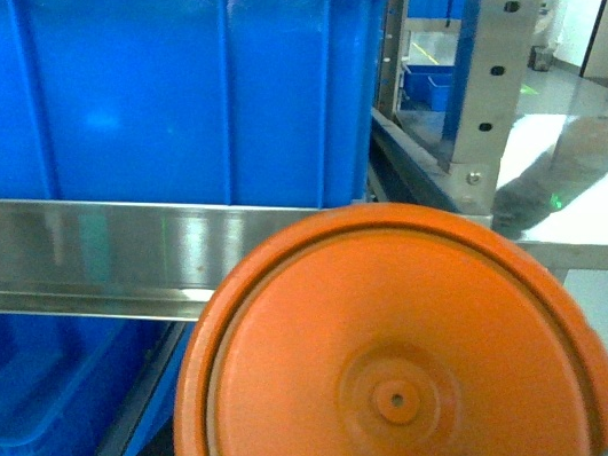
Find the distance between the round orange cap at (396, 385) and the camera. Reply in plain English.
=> The estimated depth of the round orange cap at (396, 385) from the camera is 3.6 inches.
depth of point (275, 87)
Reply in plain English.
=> Point (275, 87) sits 11.9 inches from the camera.
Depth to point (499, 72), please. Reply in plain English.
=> Along the camera's viewing axis, point (499, 72) is 15.7 inches out.
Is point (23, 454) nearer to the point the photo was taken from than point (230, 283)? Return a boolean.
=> false
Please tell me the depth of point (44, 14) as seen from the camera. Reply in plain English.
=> Looking through the camera, point (44, 14) is about 11.4 inches away.
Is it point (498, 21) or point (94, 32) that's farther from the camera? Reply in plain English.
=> Depth comparison of point (498, 21) and point (94, 32): the farther is point (498, 21).
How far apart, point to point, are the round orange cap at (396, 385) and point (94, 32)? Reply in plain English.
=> Going straight from the round orange cap at (396, 385) to point (94, 32) covers 11.6 inches.
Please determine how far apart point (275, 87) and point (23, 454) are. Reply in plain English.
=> The direct distance between point (275, 87) and point (23, 454) works out to 24.6 inches.
